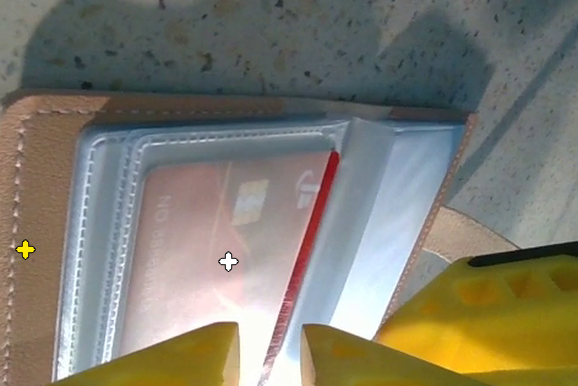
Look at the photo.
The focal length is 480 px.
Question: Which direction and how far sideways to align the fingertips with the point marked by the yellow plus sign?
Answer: The lateral shift required before the jaws line up with the point marked by the yellow plus sign is 4.1 centimetres left.

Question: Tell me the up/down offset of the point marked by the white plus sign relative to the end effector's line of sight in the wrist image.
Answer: Aligning the fingers with the point marked by the white plus sign, as seen in the wrist camera, takes a vertical move of 0.6 centimetres up.

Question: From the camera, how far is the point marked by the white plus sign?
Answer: Seen from the camera, the point marked by the white plus sign lies at a depth of 10.8 centimetres.

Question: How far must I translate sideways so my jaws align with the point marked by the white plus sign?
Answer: To be in line with the point marked by the white plus sign, the fingertips should slide 1.0 centimetres left.

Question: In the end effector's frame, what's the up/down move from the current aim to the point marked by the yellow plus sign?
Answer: In tool coordinates, the vertical delta from the gripper's pointing axis to the point marked by the yellow plus sign is 2.6 centimetres up.

